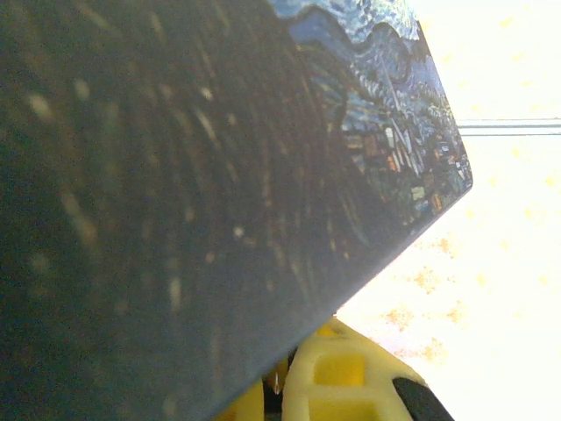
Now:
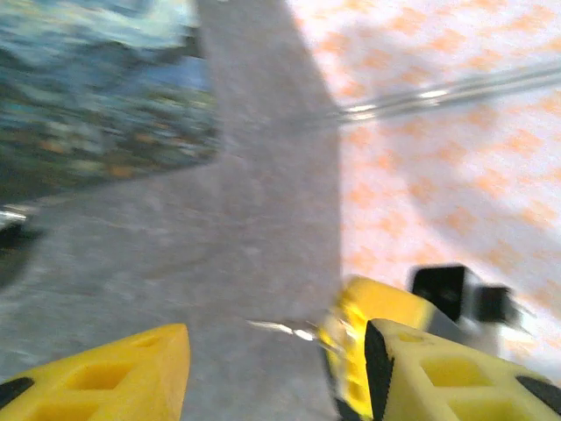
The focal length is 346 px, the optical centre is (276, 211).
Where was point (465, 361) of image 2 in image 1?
on the gripper
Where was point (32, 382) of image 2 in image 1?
on the gripper
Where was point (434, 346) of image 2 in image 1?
on the gripper
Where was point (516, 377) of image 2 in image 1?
on the gripper
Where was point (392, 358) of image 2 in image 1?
on the gripper
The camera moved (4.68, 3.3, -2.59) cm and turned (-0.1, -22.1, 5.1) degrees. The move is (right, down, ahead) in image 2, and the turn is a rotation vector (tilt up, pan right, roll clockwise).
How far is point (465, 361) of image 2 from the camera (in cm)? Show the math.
Match in image 1: it moves with the camera, so can't triangulate
Estimated depth ≈ 6.8 cm
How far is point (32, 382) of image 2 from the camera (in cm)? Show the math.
Match in image 1: it moves with the camera, so can't triangulate
Estimated depth ≈ 6.4 cm
